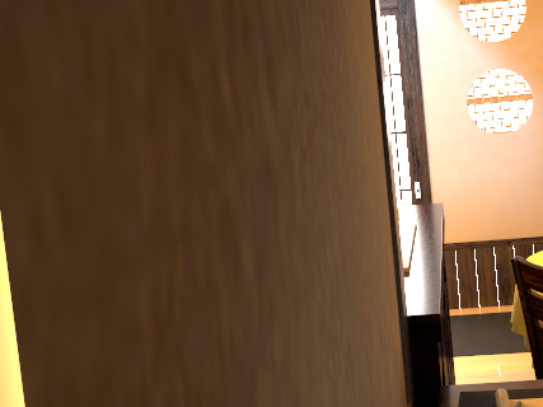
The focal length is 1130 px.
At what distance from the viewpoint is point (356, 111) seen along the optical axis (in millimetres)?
2533

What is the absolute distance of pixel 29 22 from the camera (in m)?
0.61

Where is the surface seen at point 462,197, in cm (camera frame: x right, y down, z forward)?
(124, -4, 728)

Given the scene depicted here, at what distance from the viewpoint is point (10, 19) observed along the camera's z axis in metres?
0.58

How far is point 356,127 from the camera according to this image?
250cm

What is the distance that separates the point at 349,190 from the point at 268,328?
39.6 inches

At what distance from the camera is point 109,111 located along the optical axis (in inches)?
29.1

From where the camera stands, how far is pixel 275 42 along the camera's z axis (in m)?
1.44

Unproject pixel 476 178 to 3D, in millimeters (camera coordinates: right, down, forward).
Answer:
(1328, -160, 7249)

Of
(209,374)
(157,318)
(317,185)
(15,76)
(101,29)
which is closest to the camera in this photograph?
(15,76)

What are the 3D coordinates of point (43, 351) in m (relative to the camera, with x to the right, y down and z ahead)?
(-0.12, 0.08, 0.60)

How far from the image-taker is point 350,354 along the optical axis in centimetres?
202

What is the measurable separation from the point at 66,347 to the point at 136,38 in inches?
10.5

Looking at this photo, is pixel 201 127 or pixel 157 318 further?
pixel 201 127

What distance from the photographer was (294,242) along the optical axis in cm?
147

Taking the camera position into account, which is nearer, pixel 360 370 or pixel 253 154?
pixel 253 154

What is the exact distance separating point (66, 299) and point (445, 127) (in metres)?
6.72

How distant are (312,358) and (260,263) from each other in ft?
1.20

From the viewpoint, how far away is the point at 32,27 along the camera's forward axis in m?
0.61

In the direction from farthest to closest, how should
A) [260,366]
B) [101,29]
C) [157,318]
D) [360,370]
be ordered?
[360,370]
[260,366]
[157,318]
[101,29]

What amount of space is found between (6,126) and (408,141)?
6.81m

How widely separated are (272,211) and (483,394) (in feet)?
7.20

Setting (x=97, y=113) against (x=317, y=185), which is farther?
(x=317, y=185)
